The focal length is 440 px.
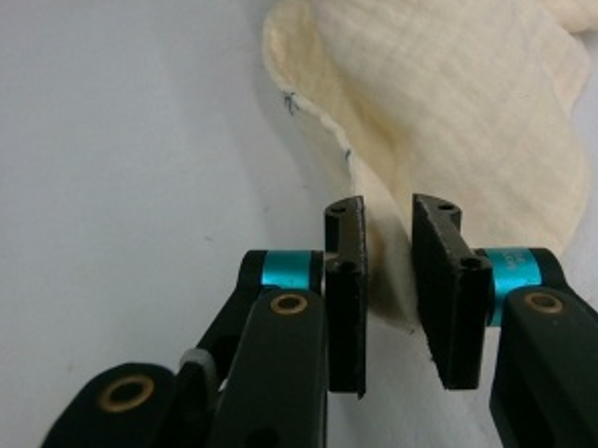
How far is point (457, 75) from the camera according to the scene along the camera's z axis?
12.8 centimetres

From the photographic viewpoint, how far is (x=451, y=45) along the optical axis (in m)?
0.129

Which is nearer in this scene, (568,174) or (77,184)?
(568,174)

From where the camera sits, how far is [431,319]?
0.282 ft

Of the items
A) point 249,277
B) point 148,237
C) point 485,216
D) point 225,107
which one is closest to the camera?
point 249,277

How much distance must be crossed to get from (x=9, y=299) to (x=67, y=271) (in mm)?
18

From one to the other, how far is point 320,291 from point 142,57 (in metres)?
0.151

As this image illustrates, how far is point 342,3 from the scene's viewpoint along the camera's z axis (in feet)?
0.469

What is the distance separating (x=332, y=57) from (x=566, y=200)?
0.285 ft

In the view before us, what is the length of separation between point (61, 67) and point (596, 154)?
210 mm

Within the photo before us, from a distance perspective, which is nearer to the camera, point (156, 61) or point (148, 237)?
point (148, 237)

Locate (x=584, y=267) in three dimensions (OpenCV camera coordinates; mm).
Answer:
(86, 13, 124)

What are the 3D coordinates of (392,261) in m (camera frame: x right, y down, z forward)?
(0.022, 0.009, 0.100)

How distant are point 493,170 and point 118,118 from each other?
137 millimetres

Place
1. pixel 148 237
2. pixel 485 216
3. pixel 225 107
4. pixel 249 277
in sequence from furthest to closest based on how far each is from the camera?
pixel 225 107 → pixel 148 237 → pixel 485 216 → pixel 249 277

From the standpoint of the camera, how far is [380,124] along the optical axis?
14.1cm

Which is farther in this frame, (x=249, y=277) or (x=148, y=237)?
(x=148, y=237)

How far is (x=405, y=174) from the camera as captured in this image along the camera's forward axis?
0.433 feet

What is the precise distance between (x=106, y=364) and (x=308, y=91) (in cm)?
10.9

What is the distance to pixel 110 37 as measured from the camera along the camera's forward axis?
19.6 centimetres

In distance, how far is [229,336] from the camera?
0.235 feet

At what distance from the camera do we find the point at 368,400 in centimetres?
11.5

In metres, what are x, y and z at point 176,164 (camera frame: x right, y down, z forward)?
(-0.042, -0.021, 0.159)
